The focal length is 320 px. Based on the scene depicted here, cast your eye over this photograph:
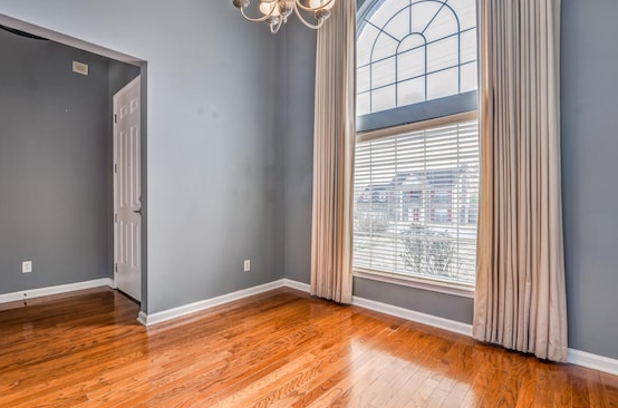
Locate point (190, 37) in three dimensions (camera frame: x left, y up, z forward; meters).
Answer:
(1.17, 1.64, 3.12)

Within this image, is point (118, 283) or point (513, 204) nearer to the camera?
point (513, 204)

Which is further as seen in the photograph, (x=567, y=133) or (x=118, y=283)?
(x=118, y=283)

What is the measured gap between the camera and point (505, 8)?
8.05ft

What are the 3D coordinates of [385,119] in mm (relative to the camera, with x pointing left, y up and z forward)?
(-752, 836, 3230)

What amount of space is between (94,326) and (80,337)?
223 mm

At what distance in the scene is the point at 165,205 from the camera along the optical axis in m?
2.95

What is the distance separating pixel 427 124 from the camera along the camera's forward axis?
2951 mm

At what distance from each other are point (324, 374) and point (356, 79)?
2.76 m

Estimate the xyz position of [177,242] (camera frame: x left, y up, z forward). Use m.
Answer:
(1.27, -0.37, 3.05)

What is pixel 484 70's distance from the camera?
2.56m

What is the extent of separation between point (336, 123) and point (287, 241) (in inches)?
62.3

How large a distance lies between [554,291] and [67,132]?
4.99 metres

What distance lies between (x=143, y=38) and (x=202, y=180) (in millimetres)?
1346

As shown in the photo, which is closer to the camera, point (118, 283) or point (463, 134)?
point (463, 134)

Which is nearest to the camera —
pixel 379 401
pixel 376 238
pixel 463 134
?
pixel 379 401

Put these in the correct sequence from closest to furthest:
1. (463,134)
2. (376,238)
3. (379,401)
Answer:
(379,401)
(463,134)
(376,238)

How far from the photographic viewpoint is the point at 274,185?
4.00 metres

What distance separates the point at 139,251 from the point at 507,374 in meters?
3.38

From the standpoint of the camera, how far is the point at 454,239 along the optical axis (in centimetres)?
283

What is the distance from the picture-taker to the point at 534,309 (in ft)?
7.59

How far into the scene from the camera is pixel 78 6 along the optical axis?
2391 mm

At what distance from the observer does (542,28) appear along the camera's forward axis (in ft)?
7.52
